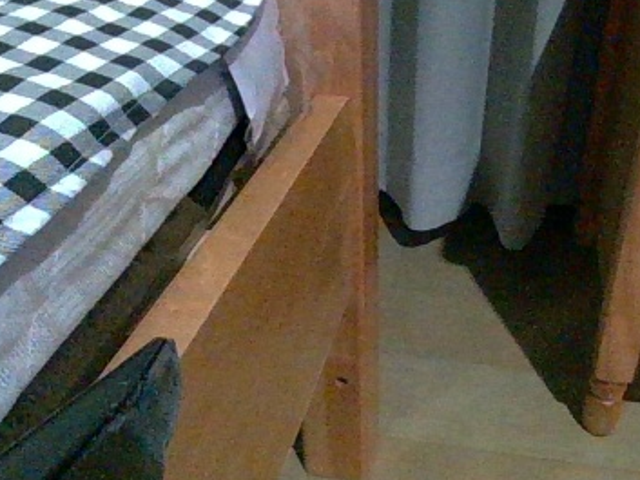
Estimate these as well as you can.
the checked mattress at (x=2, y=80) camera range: 25.8 cm
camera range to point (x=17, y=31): 29.4 cm
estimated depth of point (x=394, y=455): 71.2 cm
